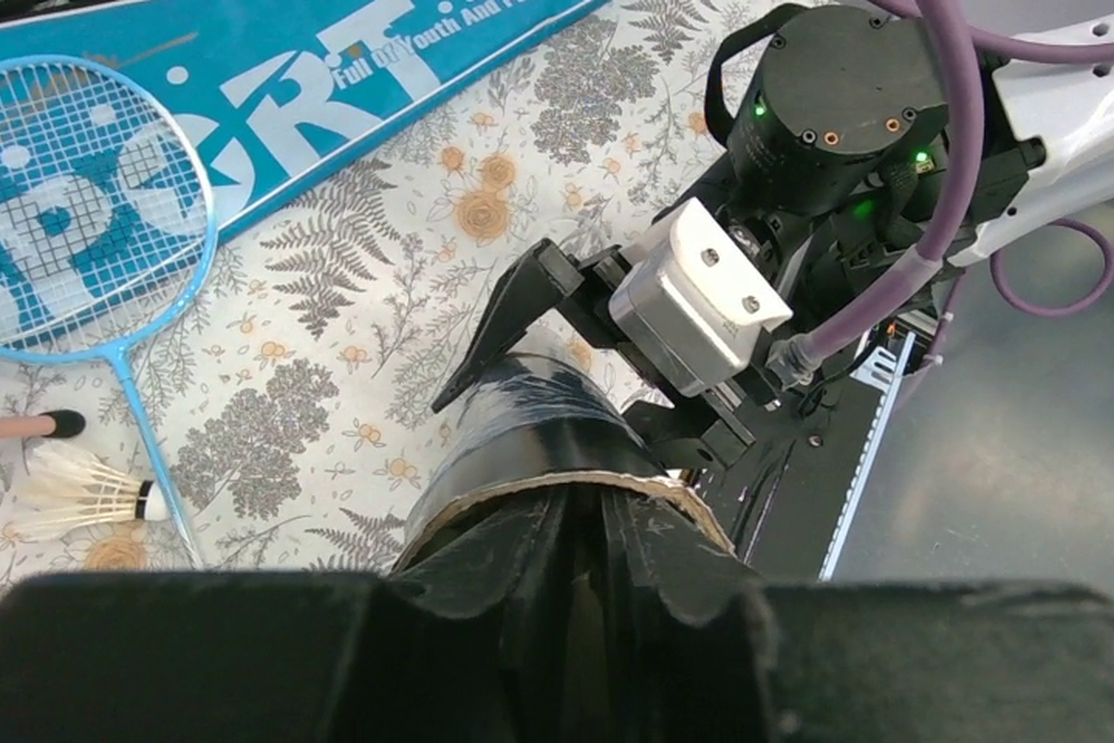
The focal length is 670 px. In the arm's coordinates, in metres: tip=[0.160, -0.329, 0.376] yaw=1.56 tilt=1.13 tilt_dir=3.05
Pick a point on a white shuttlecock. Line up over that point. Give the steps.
White shuttlecock: at (79, 494)
Spot straight below the gripper: (581, 462)
Gap right in the picture ≈ -0.273 m
Gap up in the picture ≈ 0.012 m (measured parallel to the ground, though from here the point appears below the landing spot)
Picture right, in the arm's axes = (cos(yaw), sin(yaw)) = (cos(1.56), sin(1.56)) = (0.011, 1.000)
Picture up, in the arm's axes = (-sin(yaw), cos(yaw)) = (-1.000, 0.011)
Move = gap right · picture right + gap up · picture up = -0.273 · (0.011, 1.000) + 0.012 · (-1.000, 0.011) = (-0.015, -0.273) m
Goal = tip + move = (0.160, -0.329) + (-0.015, -0.273) = (0.145, -0.602) m
Length of the move = √((-0.015)² + (-0.273)²) = 0.273 m
Lined up before moving (within 0.02 m)? 0.273 ≥ 0.02, so no
